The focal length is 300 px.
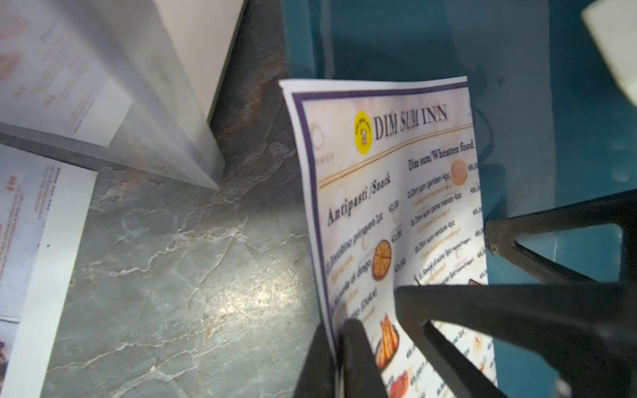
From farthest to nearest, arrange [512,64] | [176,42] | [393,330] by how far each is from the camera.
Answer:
[512,64], [176,42], [393,330]

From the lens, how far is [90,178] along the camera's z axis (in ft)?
0.50

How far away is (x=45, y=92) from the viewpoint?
14.1 centimetres

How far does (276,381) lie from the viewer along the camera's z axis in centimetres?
18.8

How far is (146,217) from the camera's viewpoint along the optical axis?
0.522ft

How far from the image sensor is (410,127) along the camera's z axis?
0.377ft

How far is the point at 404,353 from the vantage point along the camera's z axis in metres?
0.13

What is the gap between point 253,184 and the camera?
16.3 cm

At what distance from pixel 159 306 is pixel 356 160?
0.14 m

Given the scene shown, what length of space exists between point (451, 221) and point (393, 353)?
0.193 ft

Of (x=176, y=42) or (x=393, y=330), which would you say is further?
(x=176, y=42)

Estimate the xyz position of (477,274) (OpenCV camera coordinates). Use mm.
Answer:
(83, 36, 158)

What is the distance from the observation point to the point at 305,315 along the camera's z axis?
183 mm

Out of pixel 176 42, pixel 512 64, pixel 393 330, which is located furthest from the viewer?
pixel 512 64

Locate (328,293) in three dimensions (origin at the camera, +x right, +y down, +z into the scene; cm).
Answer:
(0.3, 2.4, 8.7)

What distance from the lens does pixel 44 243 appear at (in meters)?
0.15

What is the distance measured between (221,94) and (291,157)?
0.153 ft

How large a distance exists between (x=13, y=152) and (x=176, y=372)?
12.9 centimetres

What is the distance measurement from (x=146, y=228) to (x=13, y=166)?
2.42 inches

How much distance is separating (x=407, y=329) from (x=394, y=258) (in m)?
0.03

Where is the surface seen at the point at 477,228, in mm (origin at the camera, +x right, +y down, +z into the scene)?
(82, 13, 155)

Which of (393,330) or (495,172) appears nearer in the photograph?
(393,330)
